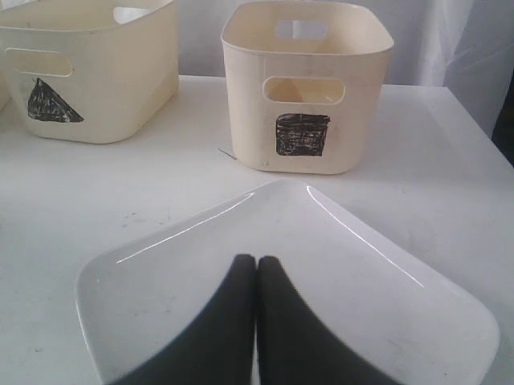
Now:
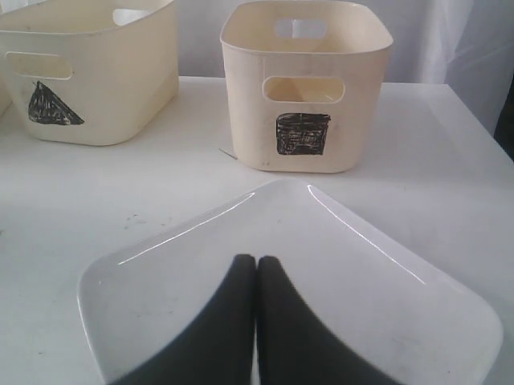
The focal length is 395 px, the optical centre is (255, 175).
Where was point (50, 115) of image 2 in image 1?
[50, 112]
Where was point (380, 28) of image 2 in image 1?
[381, 30]
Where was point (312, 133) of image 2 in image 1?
[311, 134]
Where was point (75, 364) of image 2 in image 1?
[72, 362]
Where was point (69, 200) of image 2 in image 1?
[67, 197]
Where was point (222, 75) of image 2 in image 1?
[223, 75]
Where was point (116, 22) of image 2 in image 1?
[117, 20]
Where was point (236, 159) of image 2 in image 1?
[235, 159]
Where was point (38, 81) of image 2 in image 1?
[38, 78]
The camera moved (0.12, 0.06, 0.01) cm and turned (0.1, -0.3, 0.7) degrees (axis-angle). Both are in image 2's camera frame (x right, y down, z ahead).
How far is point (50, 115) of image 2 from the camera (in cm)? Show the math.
Match in image 1: (50, 112)
Lens distortion: small
Without the rotation = (50, 112) rotated by (-0.1, 0.3, -0.7) degrees = (52, 115)
Shift in x = 52 - 50 = 2 px, too small to triangulate
Depth ≈ 49.8 cm
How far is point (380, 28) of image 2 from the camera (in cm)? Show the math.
Match in image 1: (381, 30)
Lens distortion: small
Without the rotation = (381, 30) rotated by (-0.1, 0.3, -0.7) degrees = (381, 29)
Shift in x = 381 - 380 = 1 px, too small to triangulate
Depth ≈ 41.6 cm
